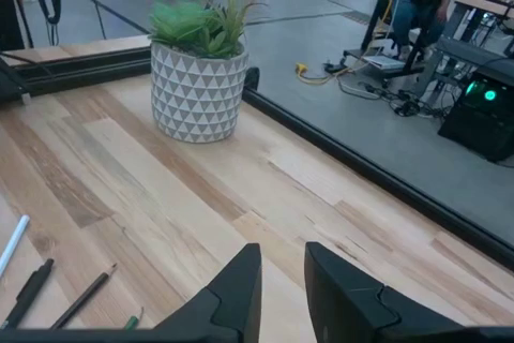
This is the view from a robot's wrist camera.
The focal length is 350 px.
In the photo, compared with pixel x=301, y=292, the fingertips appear higher.
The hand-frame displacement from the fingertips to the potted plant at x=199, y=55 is 3.0 inches to the left, 2.6 inches up and 15.0 inches forward.
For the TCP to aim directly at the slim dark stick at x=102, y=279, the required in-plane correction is 5.8 inches to the left and 5.1 inches down.
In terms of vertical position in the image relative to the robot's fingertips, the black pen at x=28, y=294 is further down.
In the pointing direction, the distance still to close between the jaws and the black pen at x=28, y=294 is 5.9 inches.
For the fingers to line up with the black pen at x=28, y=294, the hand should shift 7.9 inches to the left.
